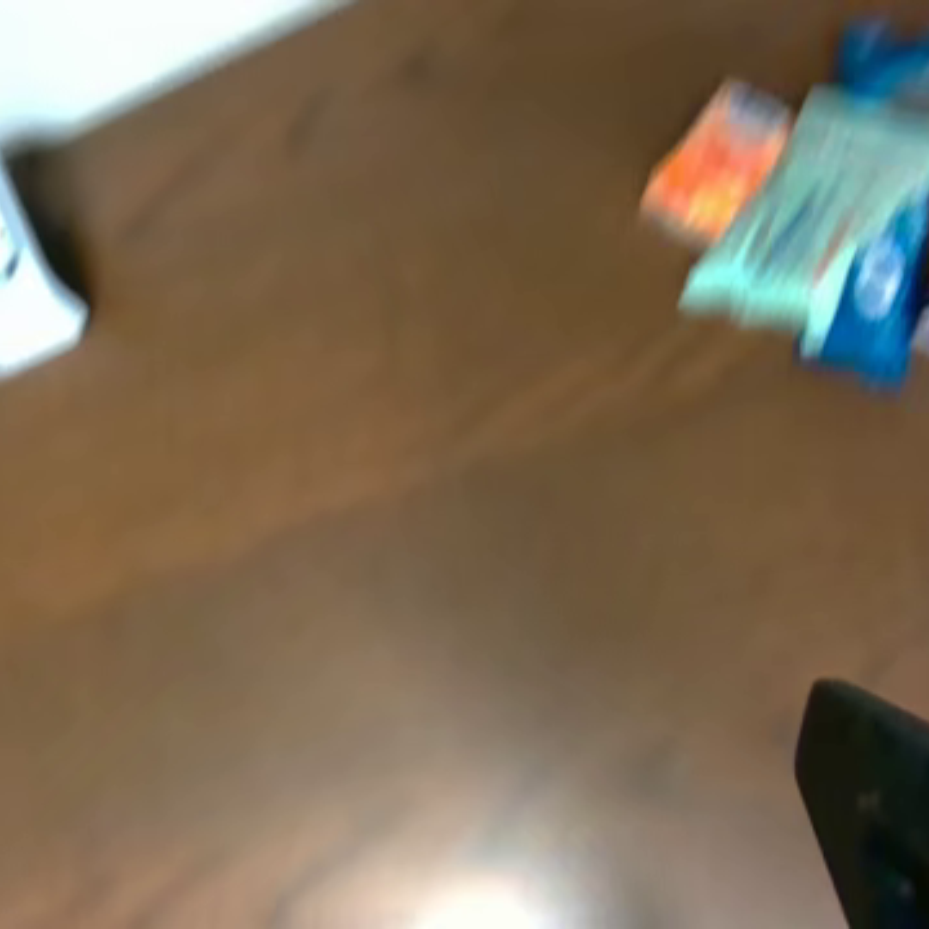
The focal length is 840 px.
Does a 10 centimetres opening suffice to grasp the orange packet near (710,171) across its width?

Yes.

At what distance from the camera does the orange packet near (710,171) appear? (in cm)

About 46.6 centimetres.

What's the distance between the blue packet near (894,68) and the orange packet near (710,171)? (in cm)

About 10.8 centimetres.

